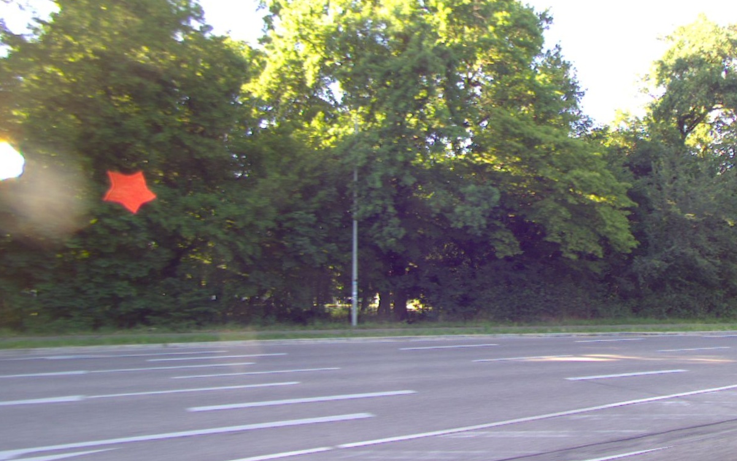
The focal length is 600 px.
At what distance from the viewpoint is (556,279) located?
26.6m

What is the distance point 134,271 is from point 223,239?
3632mm

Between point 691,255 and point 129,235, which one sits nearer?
point 129,235

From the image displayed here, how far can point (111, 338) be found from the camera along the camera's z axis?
53.6 ft

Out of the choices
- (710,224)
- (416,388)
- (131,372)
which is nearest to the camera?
(416,388)

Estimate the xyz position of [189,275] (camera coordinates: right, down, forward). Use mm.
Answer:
(-6511, 1642, 23225)

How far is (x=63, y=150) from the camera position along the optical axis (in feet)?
64.4

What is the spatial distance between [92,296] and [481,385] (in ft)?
55.0

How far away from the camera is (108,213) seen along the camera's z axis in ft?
67.7

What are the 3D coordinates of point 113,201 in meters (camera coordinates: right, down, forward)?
(-7.99, -0.83, 20.54)

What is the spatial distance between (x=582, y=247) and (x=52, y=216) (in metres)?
22.2

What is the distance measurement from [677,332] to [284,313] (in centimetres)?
1592

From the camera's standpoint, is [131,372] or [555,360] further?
[555,360]

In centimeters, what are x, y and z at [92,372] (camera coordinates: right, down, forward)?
(-462, 233, 1069)

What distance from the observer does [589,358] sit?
1221cm

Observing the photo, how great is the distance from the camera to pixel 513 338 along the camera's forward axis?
1702 cm

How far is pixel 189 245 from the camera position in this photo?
22.9 metres

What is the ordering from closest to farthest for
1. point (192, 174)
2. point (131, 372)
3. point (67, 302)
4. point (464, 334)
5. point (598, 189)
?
point (131, 372) < point (464, 334) < point (67, 302) < point (192, 174) < point (598, 189)

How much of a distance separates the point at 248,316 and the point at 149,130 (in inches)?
295

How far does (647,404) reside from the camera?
7197mm

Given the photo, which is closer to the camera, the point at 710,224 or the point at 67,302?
the point at 67,302

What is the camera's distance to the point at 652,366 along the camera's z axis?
10833mm

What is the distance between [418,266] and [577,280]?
754 cm
